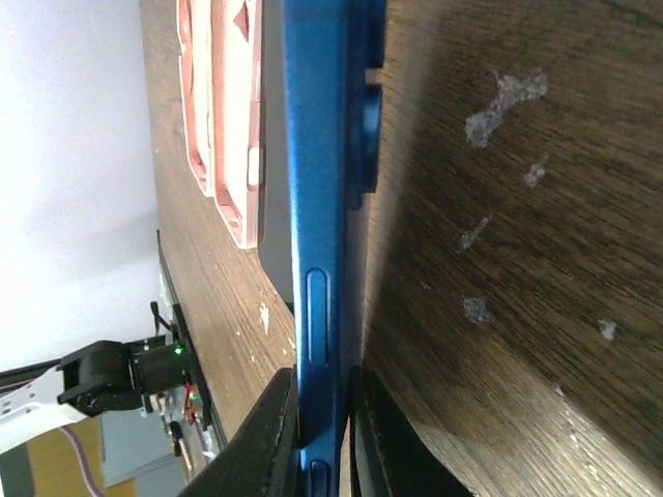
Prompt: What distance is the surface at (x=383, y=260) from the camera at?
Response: It's roughly 5.2 in from the lens.

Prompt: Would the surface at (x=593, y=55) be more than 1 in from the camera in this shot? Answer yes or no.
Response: Yes.

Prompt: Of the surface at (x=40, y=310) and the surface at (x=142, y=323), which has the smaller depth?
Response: The surface at (x=40, y=310) is closer.

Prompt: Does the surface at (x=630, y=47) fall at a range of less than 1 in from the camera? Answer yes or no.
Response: No.

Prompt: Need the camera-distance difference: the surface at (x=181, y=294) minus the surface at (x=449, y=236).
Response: Roughly 19.5 in farther from the camera.

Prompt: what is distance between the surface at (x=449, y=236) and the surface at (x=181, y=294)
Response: 22.0 in

